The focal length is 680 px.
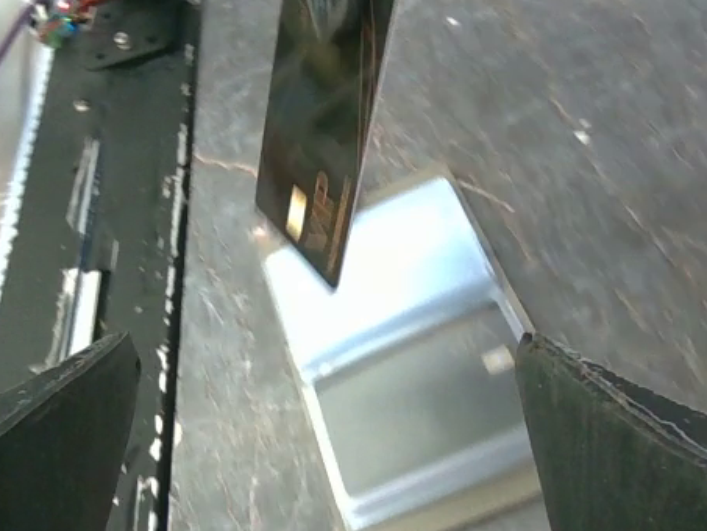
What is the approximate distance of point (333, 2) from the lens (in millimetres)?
147

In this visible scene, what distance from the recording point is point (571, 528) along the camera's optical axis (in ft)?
0.383

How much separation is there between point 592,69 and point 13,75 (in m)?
0.402

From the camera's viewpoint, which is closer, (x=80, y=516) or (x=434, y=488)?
(x=80, y=516)

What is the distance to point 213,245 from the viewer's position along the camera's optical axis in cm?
35.9

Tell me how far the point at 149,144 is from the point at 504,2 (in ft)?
0.733

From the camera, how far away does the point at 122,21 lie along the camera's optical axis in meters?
0.464

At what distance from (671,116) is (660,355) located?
0.116 metres

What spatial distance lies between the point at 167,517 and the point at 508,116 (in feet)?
0.818

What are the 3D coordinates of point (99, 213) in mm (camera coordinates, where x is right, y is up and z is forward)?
(-151, 31, 395)

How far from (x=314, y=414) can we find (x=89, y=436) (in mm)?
172

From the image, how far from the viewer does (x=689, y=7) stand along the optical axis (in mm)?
338

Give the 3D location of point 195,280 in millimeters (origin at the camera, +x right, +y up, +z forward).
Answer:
(-83, -8, 352)

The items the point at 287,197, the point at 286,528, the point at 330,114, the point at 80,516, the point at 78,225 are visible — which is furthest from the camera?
the point at 78,225

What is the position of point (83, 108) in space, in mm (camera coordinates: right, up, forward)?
(-179, 104, 440)

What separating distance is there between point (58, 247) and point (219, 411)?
0.507 ft

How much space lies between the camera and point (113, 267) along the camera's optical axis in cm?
37.4

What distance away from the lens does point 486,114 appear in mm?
344

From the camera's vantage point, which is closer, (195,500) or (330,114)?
(330,114)

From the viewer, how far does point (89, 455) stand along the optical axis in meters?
0.117

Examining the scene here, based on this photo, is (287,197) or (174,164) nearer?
(287,197)

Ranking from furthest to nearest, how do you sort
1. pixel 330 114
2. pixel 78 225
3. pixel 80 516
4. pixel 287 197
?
pixel 78 225
pixel 287 197
pixel 330 114
pixel 80 516

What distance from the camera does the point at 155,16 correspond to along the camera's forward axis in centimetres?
45.6
